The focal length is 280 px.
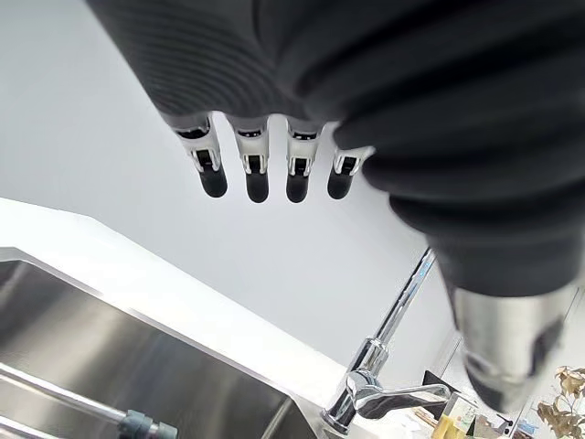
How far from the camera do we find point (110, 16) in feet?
0.205

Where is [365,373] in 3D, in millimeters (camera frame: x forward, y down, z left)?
(426, 229, -100)

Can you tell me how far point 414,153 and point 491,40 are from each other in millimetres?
34

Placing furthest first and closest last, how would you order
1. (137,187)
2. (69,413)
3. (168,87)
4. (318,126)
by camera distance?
(137,187), (69,413), (318,126), (168,87)

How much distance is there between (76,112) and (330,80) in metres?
1.248

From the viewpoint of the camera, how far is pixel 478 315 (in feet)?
0.423

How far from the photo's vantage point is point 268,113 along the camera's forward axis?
8.4cm

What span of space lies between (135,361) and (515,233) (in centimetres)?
37.4

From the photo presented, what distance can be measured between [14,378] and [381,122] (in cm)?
32.0

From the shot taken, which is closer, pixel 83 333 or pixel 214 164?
pixel 214 164

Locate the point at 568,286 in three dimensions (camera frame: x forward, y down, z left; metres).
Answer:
(0.107, 0.024, -0.105)

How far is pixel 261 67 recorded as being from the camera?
0.211 feet

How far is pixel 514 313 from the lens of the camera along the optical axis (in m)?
0.119

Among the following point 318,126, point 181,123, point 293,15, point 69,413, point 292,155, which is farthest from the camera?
point 69,413

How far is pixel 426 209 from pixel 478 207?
0.015m

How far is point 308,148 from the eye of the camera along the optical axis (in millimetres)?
158

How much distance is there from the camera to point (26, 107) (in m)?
0.914

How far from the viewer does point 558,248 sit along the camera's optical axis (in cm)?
8.6

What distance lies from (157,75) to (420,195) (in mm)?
81

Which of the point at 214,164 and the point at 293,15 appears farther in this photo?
the point at 214,164

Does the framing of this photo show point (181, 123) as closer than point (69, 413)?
Yes

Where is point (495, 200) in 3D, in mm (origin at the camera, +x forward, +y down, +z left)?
(77, -7, -54)

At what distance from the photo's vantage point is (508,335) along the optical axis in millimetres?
133
